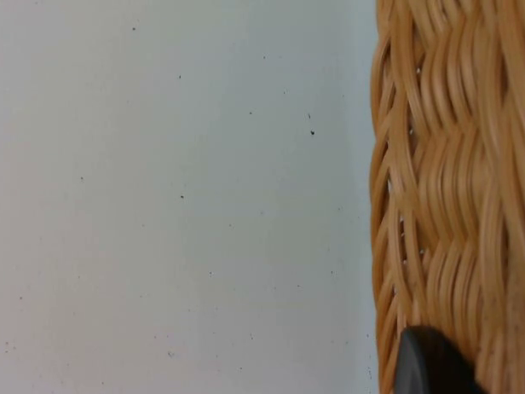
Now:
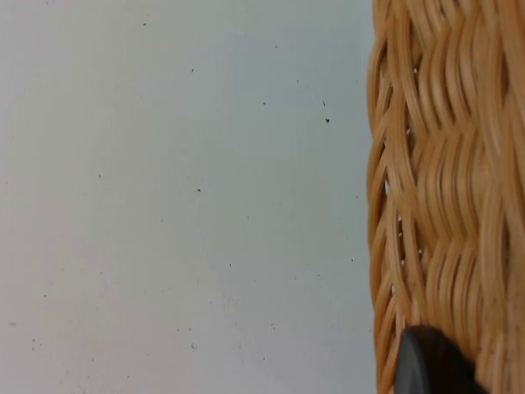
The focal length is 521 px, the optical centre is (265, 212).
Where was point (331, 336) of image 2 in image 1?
[309, 347]
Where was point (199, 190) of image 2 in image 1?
[182, 196]
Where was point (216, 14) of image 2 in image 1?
[208, 22]
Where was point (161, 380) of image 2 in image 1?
[136, 387]
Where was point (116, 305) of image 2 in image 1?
[93, 310]
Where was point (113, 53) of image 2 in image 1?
[102, 55]
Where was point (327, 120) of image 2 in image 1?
[312, 133]
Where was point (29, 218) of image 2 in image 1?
[8, 218]
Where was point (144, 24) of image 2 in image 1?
[134, 28]
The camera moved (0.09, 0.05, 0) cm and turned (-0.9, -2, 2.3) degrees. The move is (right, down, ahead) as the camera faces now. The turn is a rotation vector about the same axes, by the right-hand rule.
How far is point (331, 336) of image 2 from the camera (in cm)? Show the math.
Match in image 1: (309, 347)
Lens distortion: small
Without the rotation = (309, 347) rotated by (0.9, 2, -2.3) degrees = (332, 337)
Shift in x = 332 - 331 = 1 px, too small to triangulate
Estimated depth ≈ 29.6 cm
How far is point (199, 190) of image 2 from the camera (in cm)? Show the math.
Match in image 1: (182, 196)
Lens distortion: small
Without the rotation = (182, 196) rotated by (0.9, 2, -2.3) degrees = (200, 191)
Shift in x = 200 - 199 = 1 px, too small to triangulate
Estimated depth ≈ 28.4 cm
